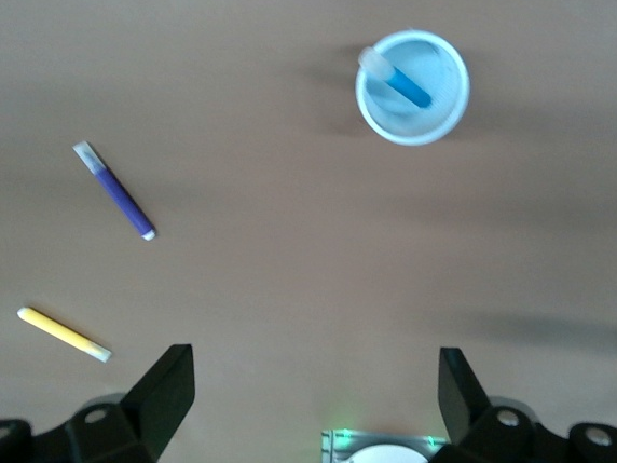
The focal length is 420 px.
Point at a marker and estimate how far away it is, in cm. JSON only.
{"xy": [405, 84], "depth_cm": 36.4}
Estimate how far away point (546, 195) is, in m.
0.472
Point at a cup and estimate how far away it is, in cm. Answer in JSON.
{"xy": [432, 123], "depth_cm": 38.5}
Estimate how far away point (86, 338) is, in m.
0.596
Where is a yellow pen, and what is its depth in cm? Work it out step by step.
Position in the image: (64, 335)
Endpoints: (19, 309), (108, 358)
Apparent size = sqrt((108 - 19)^2 + (358 - 309)^2) = 102 px
True size: about 13.5 cm
Distance = focal length * true size / apparent size = 420 * 13.5 / 102 = 55.6 cm
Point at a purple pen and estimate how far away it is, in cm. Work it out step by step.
Position in the image: (120, 196)
Endpoints: (79, 143), (152, 237)
Apparent size = sqrt((152 - 79)^2 + (237 - 143)^2) = 119 px
True size: about 13.4 cm
Distance = focal length * true size / apparent size = 420 * 13.4 / 119 = 47.3 cm
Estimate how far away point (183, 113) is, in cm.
45.5
